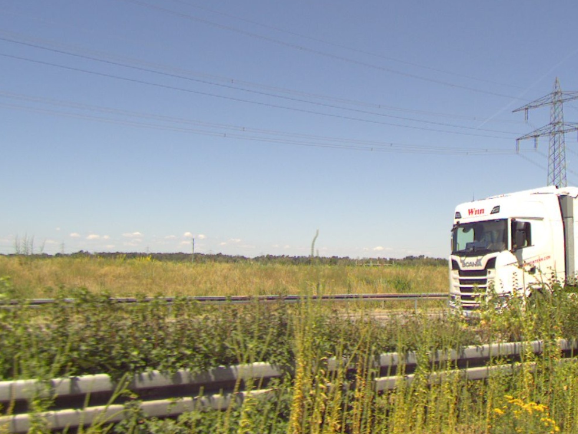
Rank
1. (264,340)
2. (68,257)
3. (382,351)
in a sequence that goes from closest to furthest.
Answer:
(264,340) → (382,351) → (68,257)

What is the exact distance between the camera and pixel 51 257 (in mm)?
26516

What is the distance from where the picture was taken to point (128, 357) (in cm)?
366

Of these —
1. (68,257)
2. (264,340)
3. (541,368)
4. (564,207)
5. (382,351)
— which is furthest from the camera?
(68,257)

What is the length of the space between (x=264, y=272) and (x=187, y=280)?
4.27 meters

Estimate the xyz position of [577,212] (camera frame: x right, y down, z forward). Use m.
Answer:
(9.09, -0.14, 17.70)

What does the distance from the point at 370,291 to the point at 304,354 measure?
76.0 ft

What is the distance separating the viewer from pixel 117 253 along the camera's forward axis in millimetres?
27592

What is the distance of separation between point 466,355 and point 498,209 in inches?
558

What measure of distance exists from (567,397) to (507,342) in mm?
814

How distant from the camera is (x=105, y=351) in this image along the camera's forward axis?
3.63 metres

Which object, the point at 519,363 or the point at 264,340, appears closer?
the point at 264,340

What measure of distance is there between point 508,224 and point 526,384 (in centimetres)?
1577

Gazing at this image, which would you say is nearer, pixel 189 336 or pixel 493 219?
pixel 189 336

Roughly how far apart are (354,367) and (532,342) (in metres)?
2.00

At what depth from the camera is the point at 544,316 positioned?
529 centimetres

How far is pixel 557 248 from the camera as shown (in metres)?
17.1

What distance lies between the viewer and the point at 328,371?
12.8 ft

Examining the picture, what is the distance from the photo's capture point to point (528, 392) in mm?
4485

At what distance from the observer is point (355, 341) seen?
4.30 m

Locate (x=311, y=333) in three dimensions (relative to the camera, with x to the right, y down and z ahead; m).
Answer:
(0.15, 0.73, 3.75)

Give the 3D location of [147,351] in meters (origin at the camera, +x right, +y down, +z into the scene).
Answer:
(-0.91, 0.84, 3.77)

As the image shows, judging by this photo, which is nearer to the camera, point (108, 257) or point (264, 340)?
point (264, 340)
